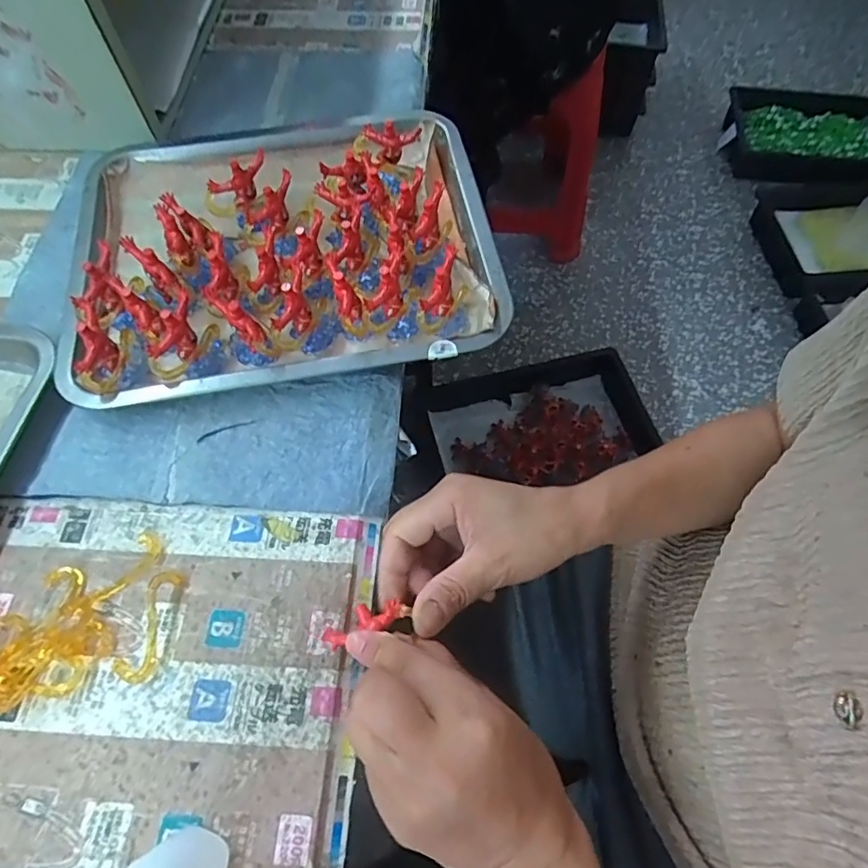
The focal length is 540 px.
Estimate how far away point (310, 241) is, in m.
0.387
